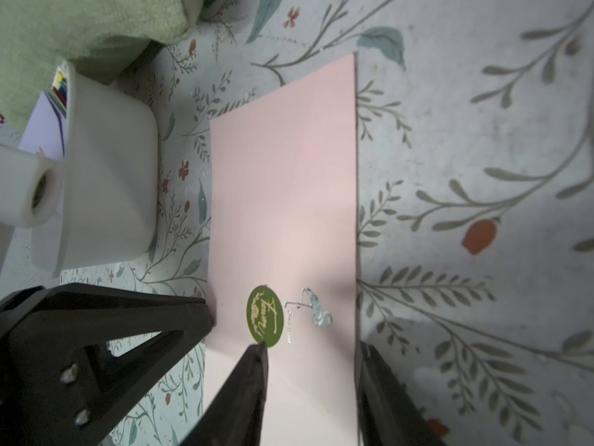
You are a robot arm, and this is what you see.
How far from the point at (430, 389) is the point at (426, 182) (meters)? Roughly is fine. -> The Euclidean distance from the point at (426, 182) to the point at (430, 389) measures 0.07 meters.
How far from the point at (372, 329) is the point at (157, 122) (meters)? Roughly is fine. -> The Euclidean distance from the point at (157, 122) to the point at (372, 329) measures 0.26 meters.
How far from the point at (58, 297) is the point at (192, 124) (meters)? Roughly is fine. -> The Euclidean distance from the point at (192, 124) to the point at (58, 297) measures 0.14 meters.
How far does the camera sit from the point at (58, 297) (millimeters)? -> The estimated depth of the point at (58, 297) from the camera is 118 millimeters.
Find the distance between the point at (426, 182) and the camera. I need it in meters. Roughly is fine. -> Measured from the camera, the point at (426, 182) is 0.09 meters away.
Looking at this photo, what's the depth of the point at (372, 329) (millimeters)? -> Looking through the camera, the point at (372, 329) is about 97 millimeters away.
